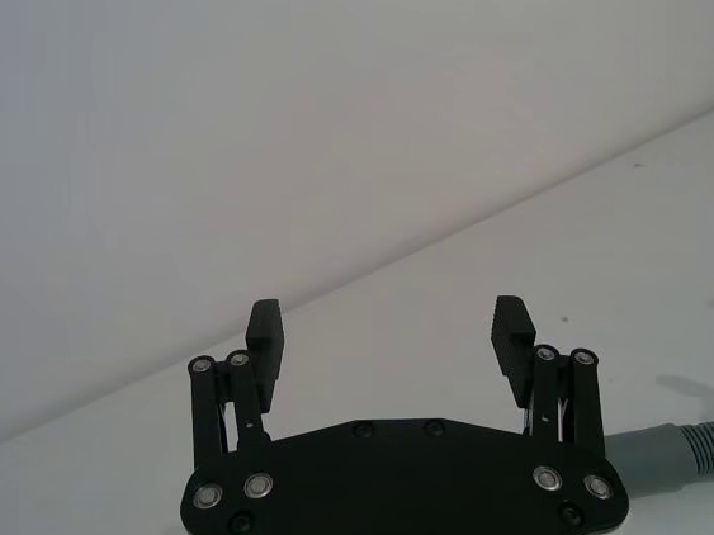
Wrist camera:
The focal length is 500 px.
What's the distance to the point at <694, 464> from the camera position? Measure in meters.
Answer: 0.214m
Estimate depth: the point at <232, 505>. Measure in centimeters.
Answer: 8.5cm
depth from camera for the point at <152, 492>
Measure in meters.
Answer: 0.252m
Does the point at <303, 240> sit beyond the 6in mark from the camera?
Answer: yep
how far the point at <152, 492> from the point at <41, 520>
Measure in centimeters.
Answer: 5.3cm
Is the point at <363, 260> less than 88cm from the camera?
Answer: yep
